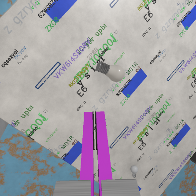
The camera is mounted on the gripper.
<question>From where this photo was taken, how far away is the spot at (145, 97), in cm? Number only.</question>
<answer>49.4</answer>
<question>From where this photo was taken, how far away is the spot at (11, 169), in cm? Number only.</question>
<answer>105.3</answer>
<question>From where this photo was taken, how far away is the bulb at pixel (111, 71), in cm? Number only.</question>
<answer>40.1</answer>
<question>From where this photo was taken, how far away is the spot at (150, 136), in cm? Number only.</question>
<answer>52.9</answer>
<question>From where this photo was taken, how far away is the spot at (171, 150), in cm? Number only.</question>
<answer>57.2</answer>
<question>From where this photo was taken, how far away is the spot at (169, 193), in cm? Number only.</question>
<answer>162.4</answer>
